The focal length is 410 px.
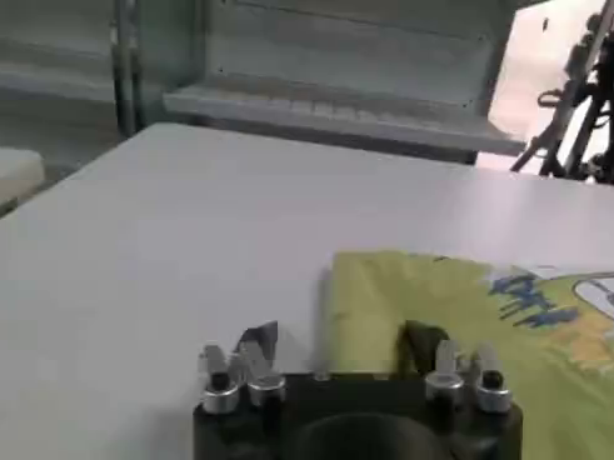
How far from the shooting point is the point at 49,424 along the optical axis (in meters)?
0.167

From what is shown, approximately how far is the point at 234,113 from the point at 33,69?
534mm

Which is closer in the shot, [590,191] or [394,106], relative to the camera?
[590,191]

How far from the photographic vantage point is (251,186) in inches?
16.09

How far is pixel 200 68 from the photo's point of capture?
128.3cm

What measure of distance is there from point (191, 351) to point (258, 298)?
0.188ft

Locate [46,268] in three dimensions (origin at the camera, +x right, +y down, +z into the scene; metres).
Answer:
(-0.160, 0.024, 0.258)

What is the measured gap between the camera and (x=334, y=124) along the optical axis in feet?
3.308

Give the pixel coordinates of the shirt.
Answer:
[518, 338]

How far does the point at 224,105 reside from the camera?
1.004m

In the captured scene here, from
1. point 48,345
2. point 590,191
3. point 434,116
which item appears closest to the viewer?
point 48,345

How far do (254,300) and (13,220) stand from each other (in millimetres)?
192

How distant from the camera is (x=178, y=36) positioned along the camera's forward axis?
1094 millimetres

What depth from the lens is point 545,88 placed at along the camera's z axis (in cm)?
132.1

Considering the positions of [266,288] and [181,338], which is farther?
[266,288]

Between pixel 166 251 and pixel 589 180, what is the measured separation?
120.9cm

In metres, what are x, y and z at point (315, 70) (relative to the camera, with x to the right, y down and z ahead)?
(0.028, -0.501, 1.302)

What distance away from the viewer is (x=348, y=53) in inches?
50.21
